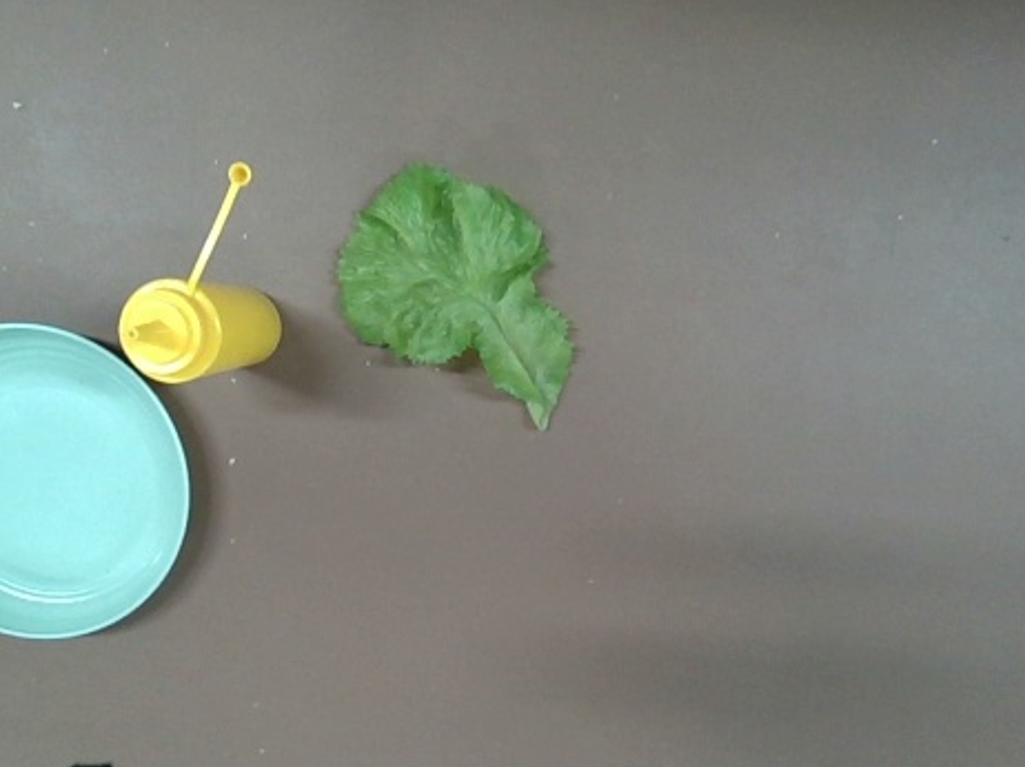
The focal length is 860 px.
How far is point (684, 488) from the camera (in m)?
0.54
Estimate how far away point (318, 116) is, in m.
0.51
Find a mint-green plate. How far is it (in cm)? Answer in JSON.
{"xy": [29, 457], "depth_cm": 54.3}
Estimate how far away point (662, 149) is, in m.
0.50
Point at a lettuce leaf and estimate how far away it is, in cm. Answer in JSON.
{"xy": [442, 253], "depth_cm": 51.0}
